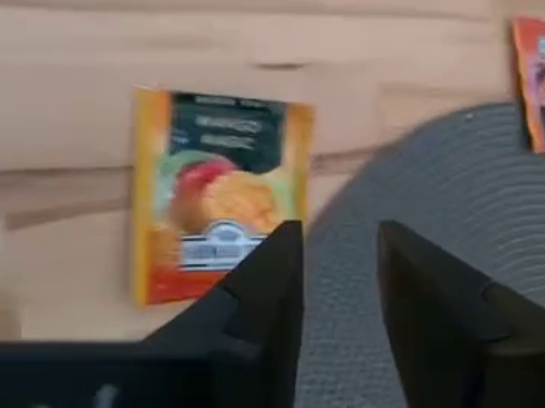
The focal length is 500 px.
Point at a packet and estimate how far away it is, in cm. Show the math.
Pixel: (223, 146)
Opposite edges: (133, 197), (304, 200)
Size in the image = sqrt((304 - 133)^2 + (200 - 197)^2) = 171 px
True size ≈ 6.6 cm
Distance = focal length * true size / size in the image = 500 * 6.6 / 171 = 19.3 cm
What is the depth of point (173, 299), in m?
0.17
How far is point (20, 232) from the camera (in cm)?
15.8
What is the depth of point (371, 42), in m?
0.23
